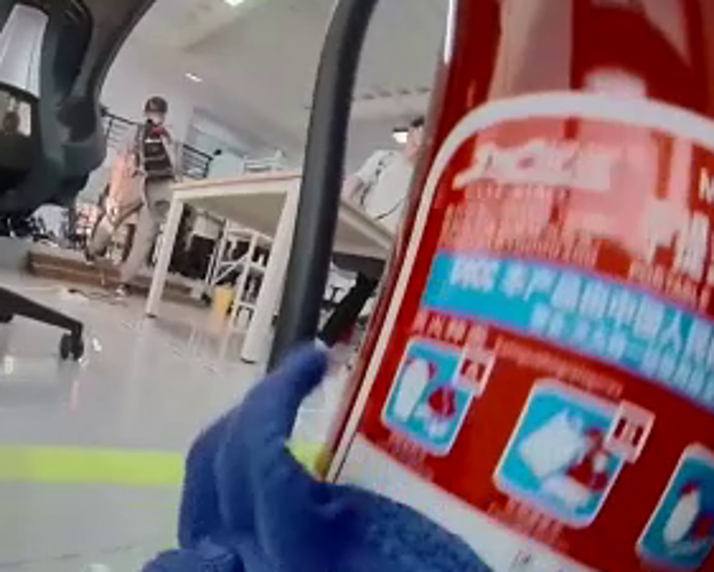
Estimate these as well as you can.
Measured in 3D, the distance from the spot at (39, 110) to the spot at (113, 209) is 283 centimeters.
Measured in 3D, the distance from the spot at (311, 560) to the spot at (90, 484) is 37 centimeters.
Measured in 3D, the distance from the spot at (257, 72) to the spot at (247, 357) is 403 centimeters.
